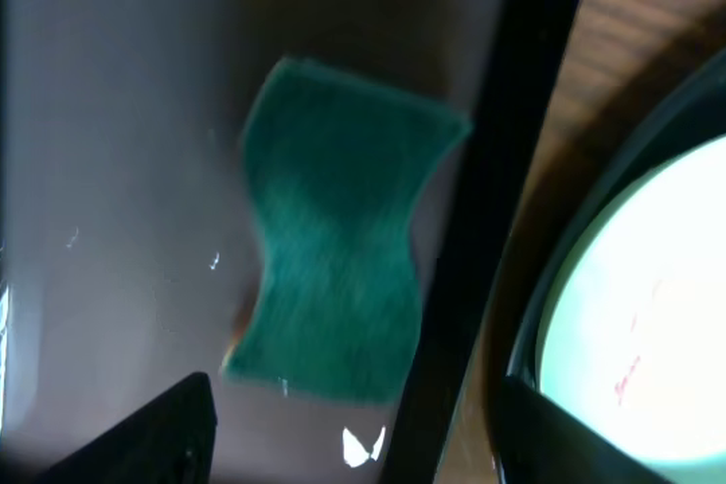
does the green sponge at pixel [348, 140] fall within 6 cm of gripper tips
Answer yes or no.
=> no
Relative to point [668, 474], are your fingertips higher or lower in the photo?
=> higher
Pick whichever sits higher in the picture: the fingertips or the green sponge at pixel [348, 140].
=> the green sponge at pixel [348, 140]
